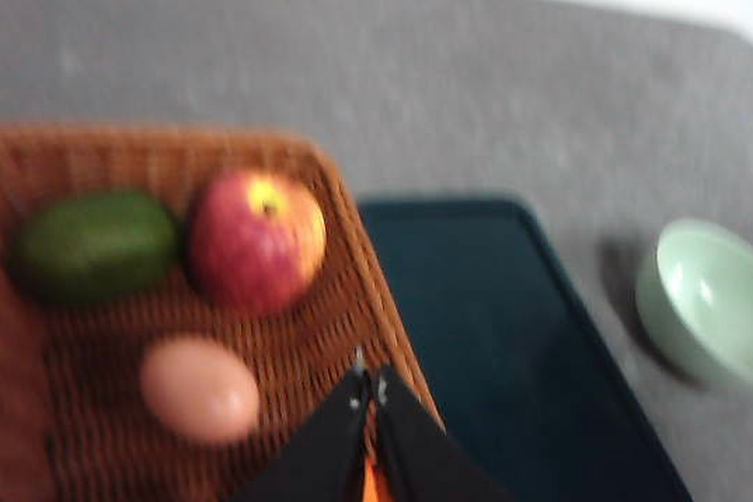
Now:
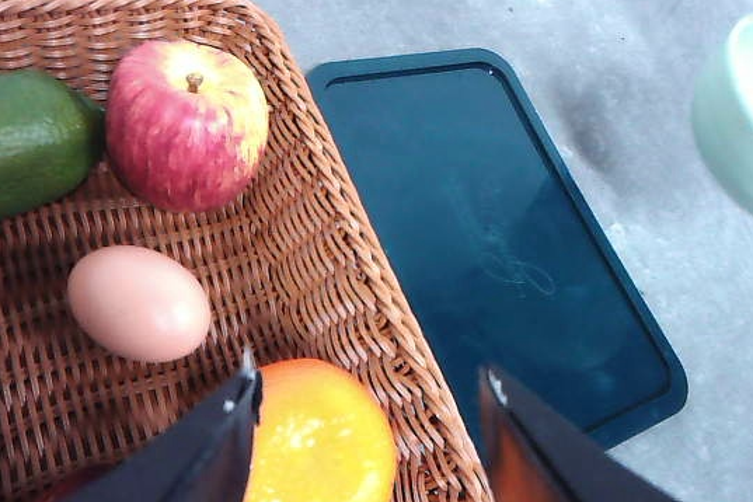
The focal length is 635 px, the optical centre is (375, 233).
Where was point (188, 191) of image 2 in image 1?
[254, 294]
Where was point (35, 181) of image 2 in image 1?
[126, 276]
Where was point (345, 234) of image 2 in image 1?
[383, 340]
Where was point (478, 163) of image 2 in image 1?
[501, 295]
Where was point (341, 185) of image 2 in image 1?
[382, 299]
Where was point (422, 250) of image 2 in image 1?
[447, 368]
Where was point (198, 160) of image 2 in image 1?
[265, 268]
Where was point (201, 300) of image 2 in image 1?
[253, 390]
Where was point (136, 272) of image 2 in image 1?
[199, 359]
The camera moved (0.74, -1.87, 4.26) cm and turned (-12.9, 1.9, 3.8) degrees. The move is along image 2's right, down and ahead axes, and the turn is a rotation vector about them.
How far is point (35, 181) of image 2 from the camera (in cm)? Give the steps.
Match in image 1: (126, 276)
Lens distortion: small
Corrected for the turn = (126, 276) rotated by (12.9, -1.9, -3.8) degrees = (98, 149)
Parallax in x = 98 - 35 = 63 px
Pixels from centre = 98 - 375 = -277 px
Depth = (focal length · move right - pixels from centre · move ahead) / parallax = (635 · 0.74 - (-277) · 4.26) / 63 = (469.9 - (-1180.02)) / 63 = 1649.92 / 63 = 26.2 cm
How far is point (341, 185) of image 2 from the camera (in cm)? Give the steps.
Match in image 1: (382, 299)
Lens distortion: small
Corrected for the turn = (382, 299) rotated by (12.9, -1.9, -3.8) degrees = (360, 156)
Parallax in y = 156 - 185 = -29 px
Pixels from centre = 156 - 233 = -77 px
Depth = (focal length · move down - pixels from centre · move ahead) / parallax = (635 · (-1.87) - (-77) · 4.26) / (-29) = (-1187.45 - (-328.02)) / (-29) = -859.43 / (-29) = 29.6 cm
